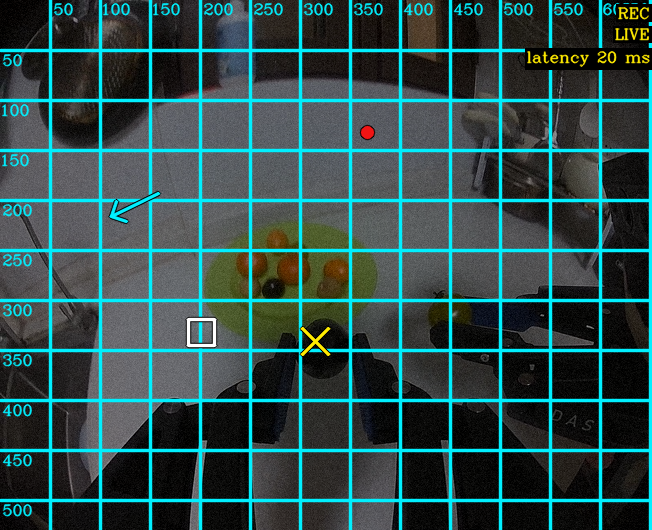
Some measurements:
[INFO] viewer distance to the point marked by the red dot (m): 0.393
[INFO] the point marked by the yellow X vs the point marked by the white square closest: point marked by the yellow X
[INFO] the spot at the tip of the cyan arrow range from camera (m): 0.282
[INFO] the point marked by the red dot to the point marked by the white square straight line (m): 0.413
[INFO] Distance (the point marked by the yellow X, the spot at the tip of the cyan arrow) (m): 0.392
